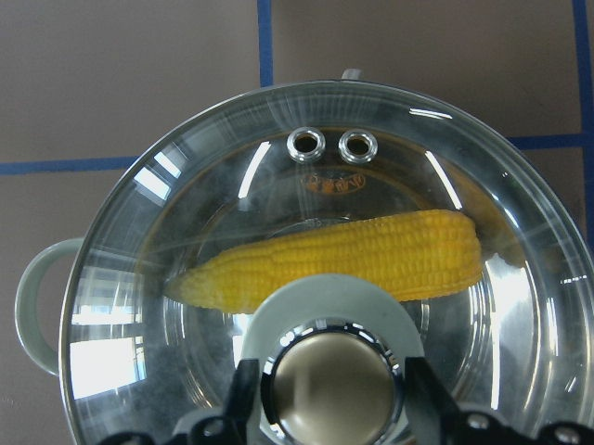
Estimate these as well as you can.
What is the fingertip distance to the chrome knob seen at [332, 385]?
Approx. 2.1 centimetres
